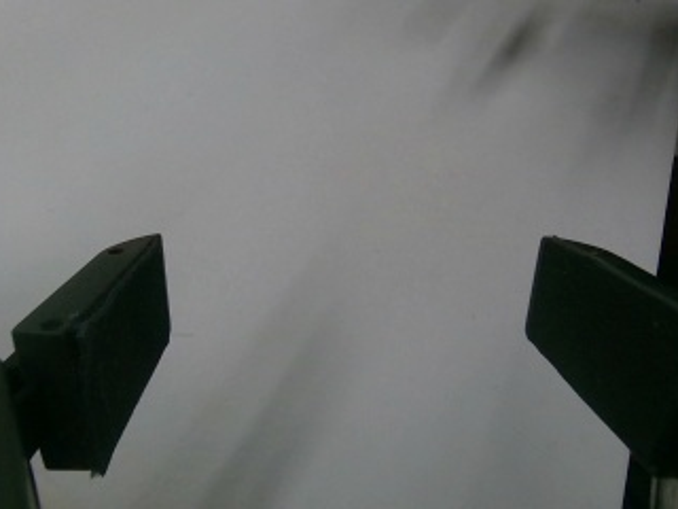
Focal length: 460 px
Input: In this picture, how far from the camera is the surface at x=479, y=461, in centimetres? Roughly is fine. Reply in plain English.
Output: From the viewpoint of this photo, the surface at x=479, y=461 is 17 cm away.
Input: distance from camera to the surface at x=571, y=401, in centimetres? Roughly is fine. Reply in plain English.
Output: The distance from the camera to the surface at x=571, y=401 is 19 cm.
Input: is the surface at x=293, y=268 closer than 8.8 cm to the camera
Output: No
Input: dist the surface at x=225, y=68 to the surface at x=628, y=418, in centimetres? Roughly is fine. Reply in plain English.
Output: The distance from the surface at x=225, y=68 to the surface at x=628, y=418 is 25 cm.
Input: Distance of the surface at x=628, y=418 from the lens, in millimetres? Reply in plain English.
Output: The range from the camera to the surface at x=628, y=418 is 80 mm.
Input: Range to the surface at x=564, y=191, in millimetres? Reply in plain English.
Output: The estimated depth of the surface at x=564, y=191 from the camera is 246 mm.
